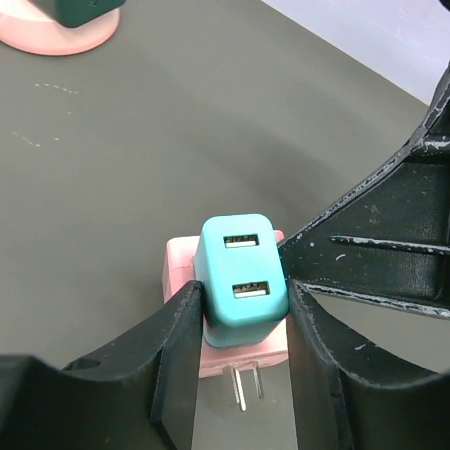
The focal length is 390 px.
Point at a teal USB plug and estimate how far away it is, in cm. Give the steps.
Position in the image: (238, 265)
Edges: (230, 216), (250, 343)
Size in the image = √((250 − 230)² + (343 − 216)²) = 129 px
True size ≈ 4.7 cm
Distance = focal length × true size ÷ size in the image = 390 × 4.7 ÷ 129 = 14.2 cm
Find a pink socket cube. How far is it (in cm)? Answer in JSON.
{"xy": [271, 352], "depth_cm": 16.6}
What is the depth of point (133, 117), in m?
0.28
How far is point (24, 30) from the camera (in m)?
0.26
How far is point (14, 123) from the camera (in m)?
0.25
